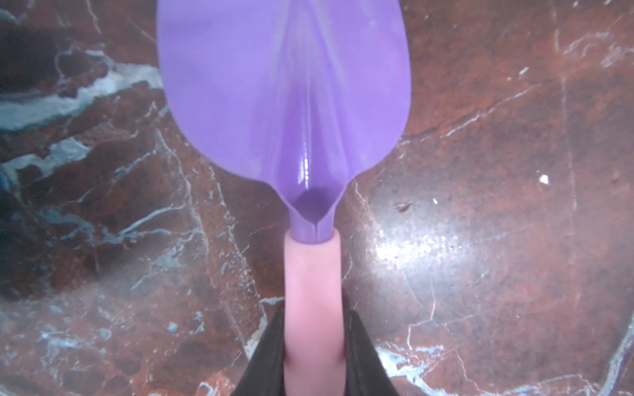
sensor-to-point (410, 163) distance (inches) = 3.4
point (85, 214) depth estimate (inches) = 3.4
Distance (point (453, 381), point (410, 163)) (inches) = 4.0
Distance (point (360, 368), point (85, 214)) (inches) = 4.5
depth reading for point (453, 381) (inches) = 4.2
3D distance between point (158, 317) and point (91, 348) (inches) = 1.4
